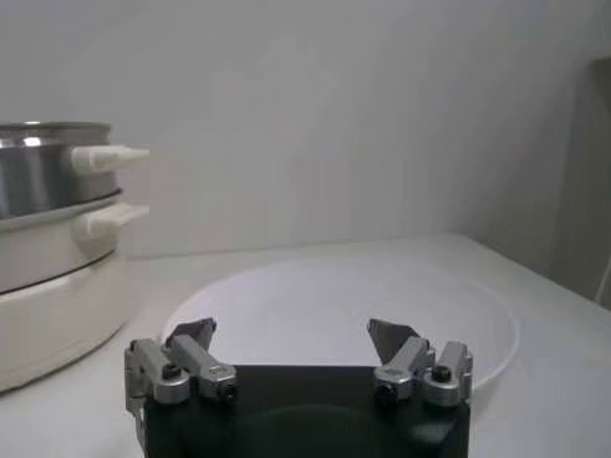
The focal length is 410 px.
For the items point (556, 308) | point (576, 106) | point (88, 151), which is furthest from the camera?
point (576, 106)

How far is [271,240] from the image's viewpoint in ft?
2.408

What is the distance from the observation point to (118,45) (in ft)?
2.100

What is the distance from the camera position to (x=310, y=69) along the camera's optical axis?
26.46 inches

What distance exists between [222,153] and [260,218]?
0.129 m

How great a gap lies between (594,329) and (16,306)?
505mm

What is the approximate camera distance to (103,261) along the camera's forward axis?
39.8 cm

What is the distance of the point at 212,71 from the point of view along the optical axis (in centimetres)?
66.1

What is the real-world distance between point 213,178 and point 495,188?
494mm

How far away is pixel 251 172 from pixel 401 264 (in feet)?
0.999

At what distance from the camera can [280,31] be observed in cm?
65.4

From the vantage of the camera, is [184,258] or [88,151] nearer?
[88,151]

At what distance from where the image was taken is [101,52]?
0.641 metres

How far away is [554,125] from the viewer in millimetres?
730

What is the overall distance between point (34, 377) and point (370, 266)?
39.5cm

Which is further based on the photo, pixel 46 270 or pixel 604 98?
pixel 604 98

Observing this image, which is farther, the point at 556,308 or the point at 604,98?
the point at 604,98

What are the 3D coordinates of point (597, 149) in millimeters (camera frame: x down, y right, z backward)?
(-136, 501, -747)

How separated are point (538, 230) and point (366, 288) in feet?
1.501

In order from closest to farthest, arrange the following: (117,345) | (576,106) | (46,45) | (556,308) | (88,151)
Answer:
1. (88,151)
2. (117,345)
3. (556,308)
4. (46,45)
5. (576,106)

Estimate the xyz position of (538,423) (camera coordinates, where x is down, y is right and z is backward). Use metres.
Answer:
(0.124, 0.148, -0.273)

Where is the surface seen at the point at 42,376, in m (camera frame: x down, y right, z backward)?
(0.133, -0.237, -0.351)

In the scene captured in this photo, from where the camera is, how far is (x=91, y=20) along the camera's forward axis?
2.058ft
